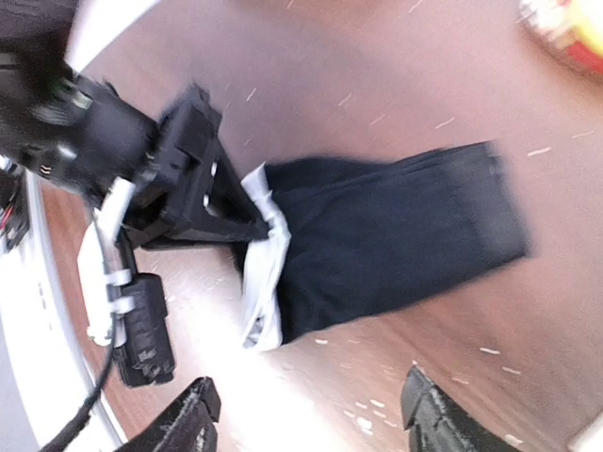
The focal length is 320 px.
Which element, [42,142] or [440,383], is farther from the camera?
[440,383]

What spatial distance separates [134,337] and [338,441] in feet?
0.462

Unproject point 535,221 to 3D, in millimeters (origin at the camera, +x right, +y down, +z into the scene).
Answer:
(157, -1, 179)

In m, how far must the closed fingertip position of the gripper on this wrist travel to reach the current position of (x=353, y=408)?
0.108

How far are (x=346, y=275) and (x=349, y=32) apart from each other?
23.1cm

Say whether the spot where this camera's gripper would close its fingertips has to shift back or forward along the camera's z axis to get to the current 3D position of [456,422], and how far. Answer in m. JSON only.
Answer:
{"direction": "back", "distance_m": 0.032}

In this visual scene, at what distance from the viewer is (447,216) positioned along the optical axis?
0.195m

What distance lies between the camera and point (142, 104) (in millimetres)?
320

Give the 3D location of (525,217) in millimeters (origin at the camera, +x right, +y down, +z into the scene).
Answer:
(149, -4, 182)

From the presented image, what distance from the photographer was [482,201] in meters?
0.193

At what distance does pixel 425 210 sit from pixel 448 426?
0.514 feet

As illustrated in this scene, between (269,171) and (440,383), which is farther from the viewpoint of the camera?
(269,171)

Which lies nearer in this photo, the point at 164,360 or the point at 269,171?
the point at 164,360

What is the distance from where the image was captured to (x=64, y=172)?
0.379ft

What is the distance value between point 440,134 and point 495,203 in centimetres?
6.6

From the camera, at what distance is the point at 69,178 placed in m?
0.119

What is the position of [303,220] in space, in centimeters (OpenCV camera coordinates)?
(-0.2, -0.2, 21.7)

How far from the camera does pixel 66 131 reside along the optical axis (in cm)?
10.8

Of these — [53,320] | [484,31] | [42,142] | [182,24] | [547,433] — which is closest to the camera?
[42,142]

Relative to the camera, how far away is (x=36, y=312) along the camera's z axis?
275 mm

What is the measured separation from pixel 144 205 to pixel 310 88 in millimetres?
183

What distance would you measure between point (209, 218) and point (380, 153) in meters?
0.131

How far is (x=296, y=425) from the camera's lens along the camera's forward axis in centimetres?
18.1

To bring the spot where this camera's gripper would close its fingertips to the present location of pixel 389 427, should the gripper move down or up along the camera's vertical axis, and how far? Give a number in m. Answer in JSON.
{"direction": "down", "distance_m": 0.072}

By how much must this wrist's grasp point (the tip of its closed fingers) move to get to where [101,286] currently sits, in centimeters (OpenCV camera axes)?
(-8.5, -2.9, 1.8)

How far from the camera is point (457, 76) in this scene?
0.747 feet

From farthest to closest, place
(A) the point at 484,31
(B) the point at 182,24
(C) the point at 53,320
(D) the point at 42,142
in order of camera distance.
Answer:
(B) the point at 182,24 > (C) the point at 53,320 > (A) the point at 484,31 > (D) the point at 42,142
